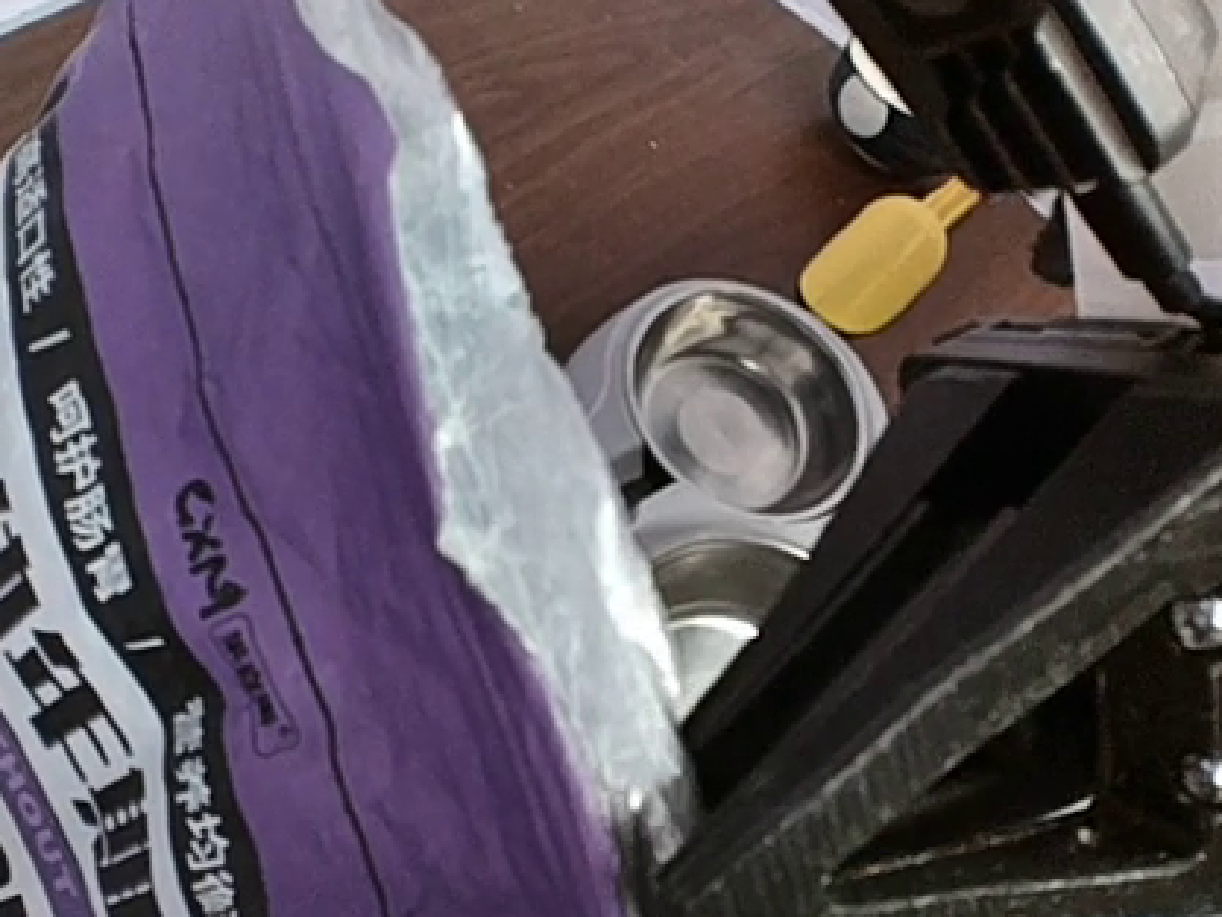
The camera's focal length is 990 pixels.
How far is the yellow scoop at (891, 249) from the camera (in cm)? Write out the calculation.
Actual span ≈ 5.7 cm
Edges: (859, 217), (927, 285)
Apparent span = sqrt((927 - 859)^2 + (285 - 217)^2) = 96 px
Distance = focal length * actual span / apparent span = 990 * 5.7 / 96 = 58.8 cm
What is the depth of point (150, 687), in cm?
13.2
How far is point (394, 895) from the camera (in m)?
0.110
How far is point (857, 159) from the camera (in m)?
0.629
